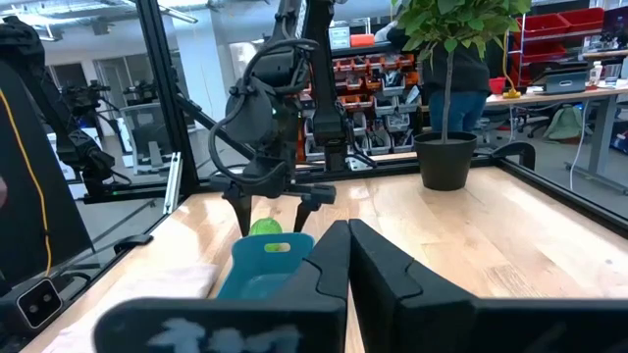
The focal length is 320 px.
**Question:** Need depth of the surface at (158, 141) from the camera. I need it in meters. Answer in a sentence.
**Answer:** The estimated depth of the surface at (158, 141) from the camera is 2.992 meters.

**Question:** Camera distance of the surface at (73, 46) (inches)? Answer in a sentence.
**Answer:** Relative to the camera, the surface at (73, 46) sits at a depth of 165.5 inches.

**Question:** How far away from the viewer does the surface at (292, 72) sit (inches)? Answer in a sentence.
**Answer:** The range from the camera to the surface at (292, 72) is 16.3 inches.

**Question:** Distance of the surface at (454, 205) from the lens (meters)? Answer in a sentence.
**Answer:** Seen from the camera, the surface at (454, 205) lies at a depth of 0.548 meters.

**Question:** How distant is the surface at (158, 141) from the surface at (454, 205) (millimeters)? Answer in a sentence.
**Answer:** The estimated distance from the surface at (158, 141) to the surface at (454, 205) is 3017 millimeters.

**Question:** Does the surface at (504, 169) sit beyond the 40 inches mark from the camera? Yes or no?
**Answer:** No.

